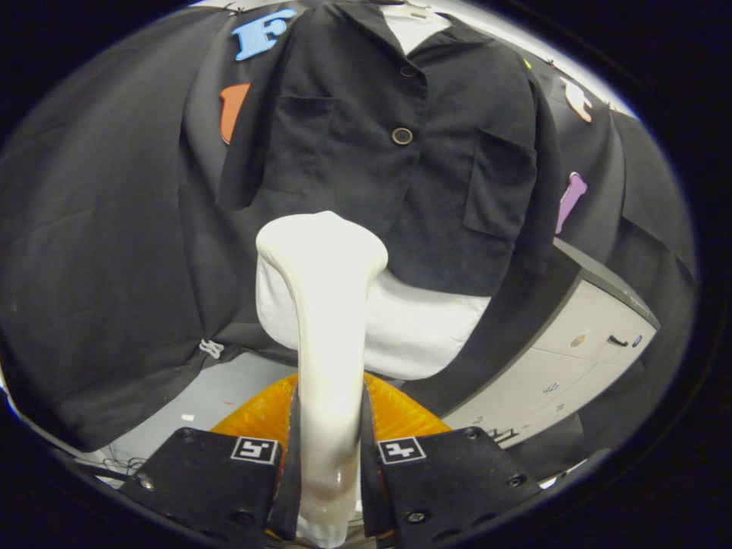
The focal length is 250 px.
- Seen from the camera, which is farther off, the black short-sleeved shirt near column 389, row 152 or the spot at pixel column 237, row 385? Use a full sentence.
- Ranking the black short-sleeved shirt near column 389, row 152 and the spot at pixel column 237, row 385 by depth, the farther comes out as the spot at pixel column 237, row 385.
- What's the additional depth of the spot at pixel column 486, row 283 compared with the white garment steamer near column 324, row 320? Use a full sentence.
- The front-to-back separation from the white garment steamer near column 324, row 320 back to the spot at pixel column 486, row 283 is 18 cm.
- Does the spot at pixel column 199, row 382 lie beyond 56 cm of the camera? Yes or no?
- Yes.
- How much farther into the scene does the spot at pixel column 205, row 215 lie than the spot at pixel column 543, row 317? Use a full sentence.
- The spot at pixel column 205, row 215 is more remote from the camera than the spot at pixel column 543, row 317 by 42 cm.
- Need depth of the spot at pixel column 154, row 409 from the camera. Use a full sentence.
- The scene depth at the spot at pixel column 154, row 409 is 64 cm.
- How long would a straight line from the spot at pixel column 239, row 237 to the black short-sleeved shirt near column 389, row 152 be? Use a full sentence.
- Measured point to point, the spot at pixel column 239, row 237 and the black short-sleeved shirt near column 389, row 152 are 77 cm apart.
